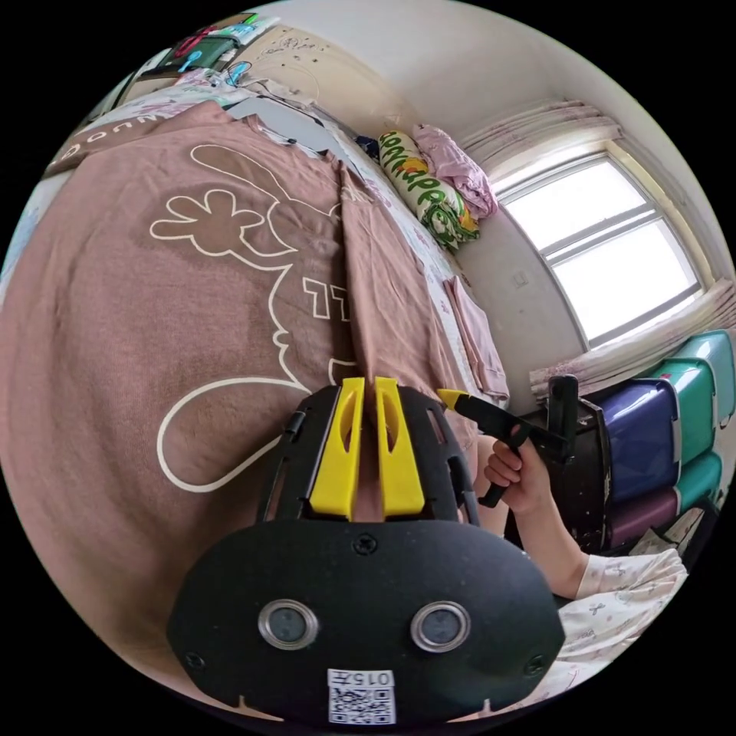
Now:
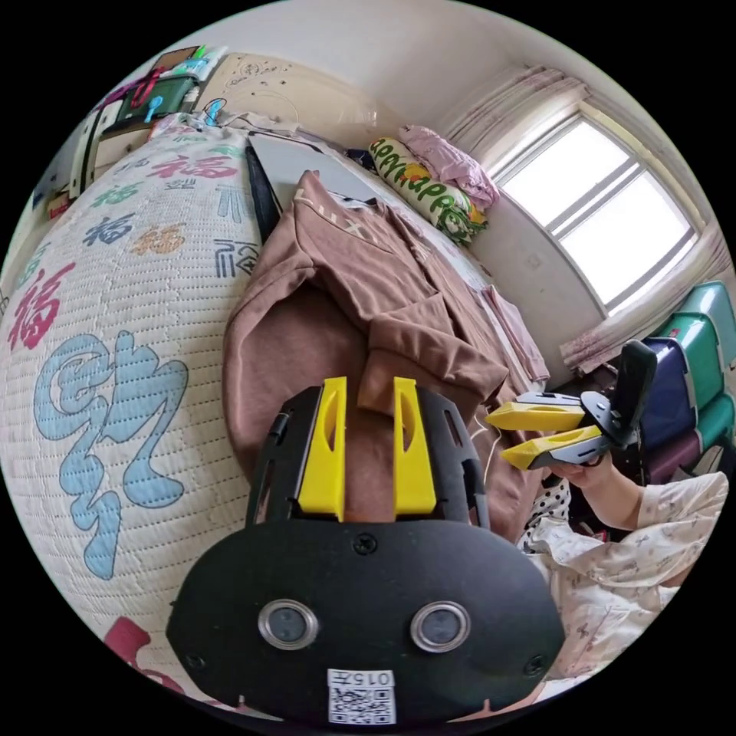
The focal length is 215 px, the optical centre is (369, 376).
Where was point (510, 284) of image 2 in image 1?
[490, 298]
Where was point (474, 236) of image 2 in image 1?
[461, 243]
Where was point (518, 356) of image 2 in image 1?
[468, 357]
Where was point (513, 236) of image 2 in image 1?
[503, 251]
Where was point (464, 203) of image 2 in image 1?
[457, 204]
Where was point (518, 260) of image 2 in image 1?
[503, 275]
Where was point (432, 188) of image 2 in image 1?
[425, 181]
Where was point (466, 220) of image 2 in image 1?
[455, 223]
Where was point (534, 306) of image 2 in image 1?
[510, 326]
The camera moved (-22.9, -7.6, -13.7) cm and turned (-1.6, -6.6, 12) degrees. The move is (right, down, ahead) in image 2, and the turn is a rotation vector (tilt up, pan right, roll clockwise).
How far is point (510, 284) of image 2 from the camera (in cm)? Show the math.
Match in image 1: (490, 298)
Lens distortion: too large to triangulate
Depth ≈ 148.4 cm
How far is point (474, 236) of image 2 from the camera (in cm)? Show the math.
Match in image 1: (461, 243)
Lens distortion: too large to triangulate
Depth ≈ 158.1 cm
